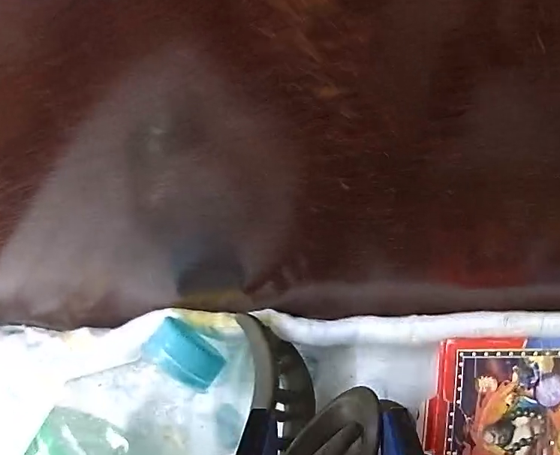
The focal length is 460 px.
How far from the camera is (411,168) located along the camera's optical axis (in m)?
0.09

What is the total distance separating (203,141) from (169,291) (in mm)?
87

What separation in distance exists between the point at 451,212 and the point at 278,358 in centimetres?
8.1

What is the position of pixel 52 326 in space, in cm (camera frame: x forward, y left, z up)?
(24.4, 13.4, -5.3)

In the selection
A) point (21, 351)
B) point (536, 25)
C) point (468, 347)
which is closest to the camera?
point (536, 25)

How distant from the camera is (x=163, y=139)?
100mm

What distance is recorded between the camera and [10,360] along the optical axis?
0.25 metres

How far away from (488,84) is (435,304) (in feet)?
0.28

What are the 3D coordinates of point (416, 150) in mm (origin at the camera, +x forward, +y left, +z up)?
(88, -27, 16)

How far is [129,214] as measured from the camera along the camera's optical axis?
0.423ft

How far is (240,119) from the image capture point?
91 millimetres

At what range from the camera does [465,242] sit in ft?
0.36

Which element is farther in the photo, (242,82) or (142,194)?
(142,194)

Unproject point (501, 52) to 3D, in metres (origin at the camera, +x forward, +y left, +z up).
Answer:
(0.065, -0.034, 0.030)

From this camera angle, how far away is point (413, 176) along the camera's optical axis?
0.10 meters

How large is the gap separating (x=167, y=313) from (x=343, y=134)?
4.87 inches

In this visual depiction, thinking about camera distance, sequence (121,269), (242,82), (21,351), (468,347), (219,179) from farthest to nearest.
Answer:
(21,351) > (121,269) > (468,347) > (219,179) > (242,82)

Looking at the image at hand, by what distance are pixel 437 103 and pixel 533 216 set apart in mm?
40

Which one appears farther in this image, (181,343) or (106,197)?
(181,343)

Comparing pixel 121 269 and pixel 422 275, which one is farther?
pixel 121 269

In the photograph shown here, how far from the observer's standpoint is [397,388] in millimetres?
144

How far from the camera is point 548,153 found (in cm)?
7.9

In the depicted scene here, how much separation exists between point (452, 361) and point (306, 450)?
2.11 inches
